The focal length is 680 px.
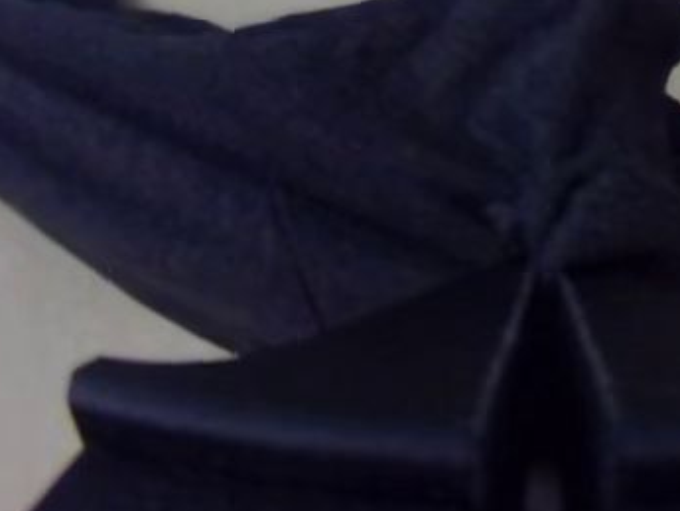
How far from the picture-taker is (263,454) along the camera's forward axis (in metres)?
0.044

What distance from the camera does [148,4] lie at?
402 millimetres

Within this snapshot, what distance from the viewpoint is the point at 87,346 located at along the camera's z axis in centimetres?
37.8

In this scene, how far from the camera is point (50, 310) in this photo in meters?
0.396

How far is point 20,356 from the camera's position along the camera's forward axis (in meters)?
0.405

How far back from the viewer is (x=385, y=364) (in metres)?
0.058

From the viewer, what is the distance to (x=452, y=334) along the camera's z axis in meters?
0.067

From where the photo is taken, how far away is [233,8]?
0.368m

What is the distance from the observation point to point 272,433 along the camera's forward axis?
4.4 centimetres
